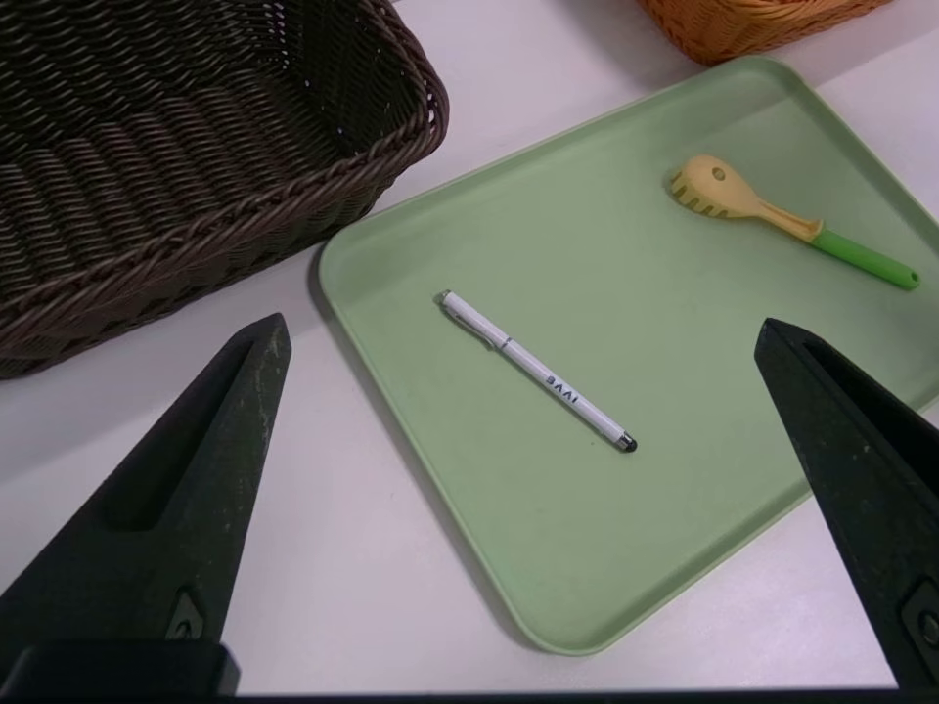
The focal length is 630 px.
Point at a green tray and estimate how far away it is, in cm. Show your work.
Pixel: (732, 411)
Edge pixels: (527, 148), (794, 507)
Size in pixels = √((794 − 527)² + (507 − 148)²) = 447 px
True size ≈ 27.2 cm
Depth = focal length × true size ÷ size in pixels = 630 × 27.2 ÷ 447 = 38.3 cm
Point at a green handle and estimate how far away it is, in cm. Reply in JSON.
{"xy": [867, 260], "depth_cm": 40.8}
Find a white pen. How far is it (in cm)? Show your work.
Pixel: (537, 372)
Edge pixels: (439, 294), (635, 449)
Size in pixels = √((635 − 439)² + (449 − 294)²) = 250 px
True size ≈ 14.1 cm
Depth = focal length × true size ÷ size in pixels = 630 × 14.1 ÷ 250 = 35.5 cm
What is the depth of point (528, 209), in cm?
40.6
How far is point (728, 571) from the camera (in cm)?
33.5
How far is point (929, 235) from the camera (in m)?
0.43
